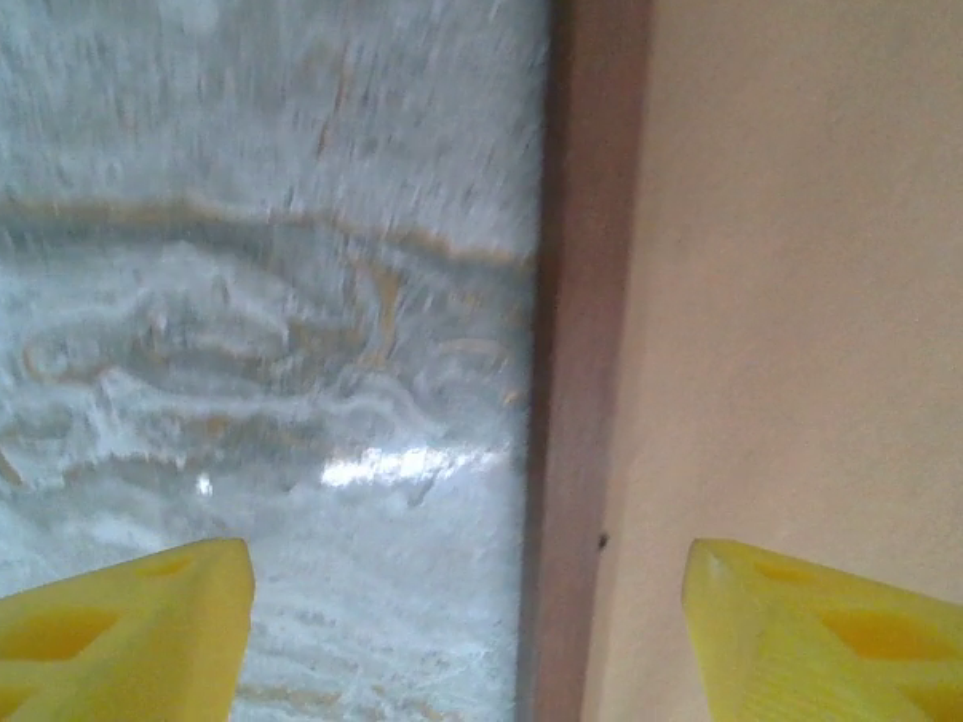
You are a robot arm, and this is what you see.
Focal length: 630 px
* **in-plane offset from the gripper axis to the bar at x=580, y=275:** right by 0.9 inches and up by 1.0 inches
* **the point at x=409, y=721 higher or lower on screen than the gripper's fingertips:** lower
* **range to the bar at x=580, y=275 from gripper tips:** 2.7 inches
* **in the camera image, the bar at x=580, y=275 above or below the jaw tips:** above
